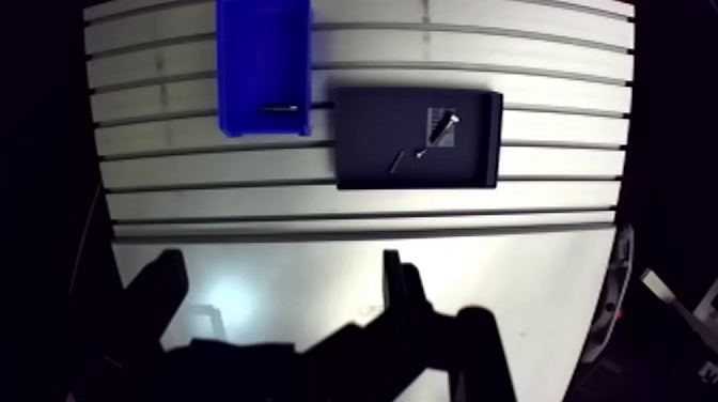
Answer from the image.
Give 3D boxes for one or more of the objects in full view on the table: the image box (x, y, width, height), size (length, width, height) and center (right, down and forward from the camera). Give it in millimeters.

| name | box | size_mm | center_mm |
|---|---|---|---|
| black tray | [332, 88, 171, 101] | [209, 129, 25] | [75, -78, 509] |

